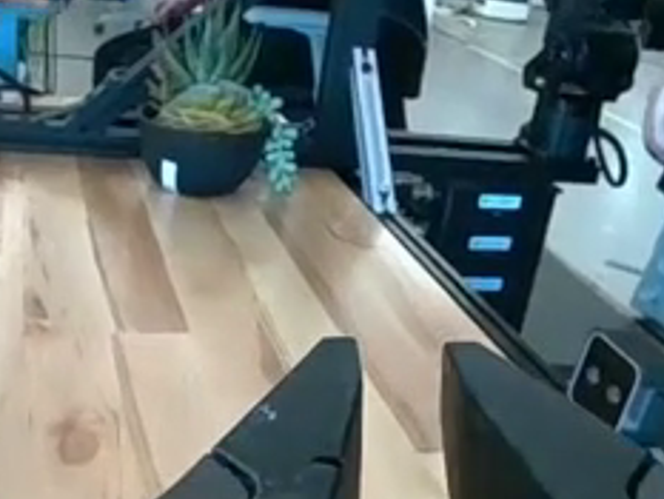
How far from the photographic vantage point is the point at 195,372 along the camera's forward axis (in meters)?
0.467

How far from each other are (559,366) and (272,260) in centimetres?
20.3

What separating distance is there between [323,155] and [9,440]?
0.478 m

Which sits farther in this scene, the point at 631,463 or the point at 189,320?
the point at 189,320

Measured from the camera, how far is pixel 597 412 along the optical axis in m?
0.467

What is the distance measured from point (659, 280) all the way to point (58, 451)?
2.301m

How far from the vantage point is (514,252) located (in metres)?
0.908

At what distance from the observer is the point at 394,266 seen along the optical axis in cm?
64.0

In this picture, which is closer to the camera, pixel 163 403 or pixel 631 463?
pixel 631 463

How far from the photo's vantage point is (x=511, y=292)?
3.013 ft

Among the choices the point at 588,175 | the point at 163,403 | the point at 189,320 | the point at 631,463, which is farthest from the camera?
the point at 588,175

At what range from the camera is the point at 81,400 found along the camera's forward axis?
428mm

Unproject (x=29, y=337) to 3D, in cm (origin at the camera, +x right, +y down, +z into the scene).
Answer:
(-15.6, 4.5, 47.5)

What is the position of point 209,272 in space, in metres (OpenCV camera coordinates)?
(-0.078, 0.014, 0.585)

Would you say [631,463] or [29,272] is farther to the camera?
[29,272]

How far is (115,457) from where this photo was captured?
392 millimetres

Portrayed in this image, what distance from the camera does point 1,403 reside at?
0.416m

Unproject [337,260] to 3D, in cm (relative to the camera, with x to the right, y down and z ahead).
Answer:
(0.4, 0.8, 63.7)

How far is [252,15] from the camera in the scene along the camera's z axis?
30.29 inches

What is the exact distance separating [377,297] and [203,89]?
0.237 m

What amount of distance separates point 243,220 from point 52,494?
34.1 cm

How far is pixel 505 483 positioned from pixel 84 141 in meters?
0.728

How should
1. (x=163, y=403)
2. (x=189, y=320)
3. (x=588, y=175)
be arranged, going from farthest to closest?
(x=588, y=175), (x=189, y=320), (x=163, y=403)
